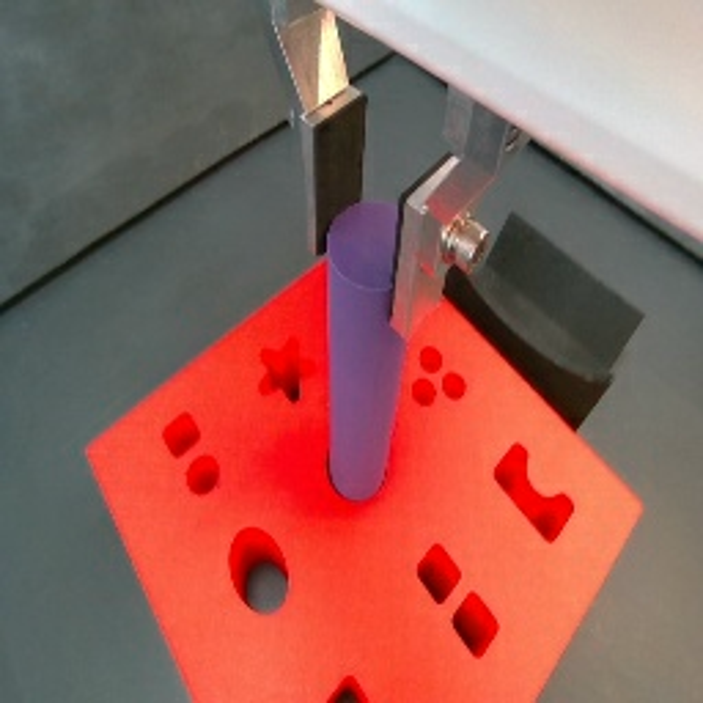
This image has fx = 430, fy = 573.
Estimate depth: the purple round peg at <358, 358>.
About 167 mm.
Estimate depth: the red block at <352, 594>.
About 219 mm.
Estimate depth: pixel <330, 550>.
About 228 mm.
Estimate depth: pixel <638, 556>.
About 278 mm.
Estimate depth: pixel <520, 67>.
About 63 mm.
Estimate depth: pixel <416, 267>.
About 126 mm.
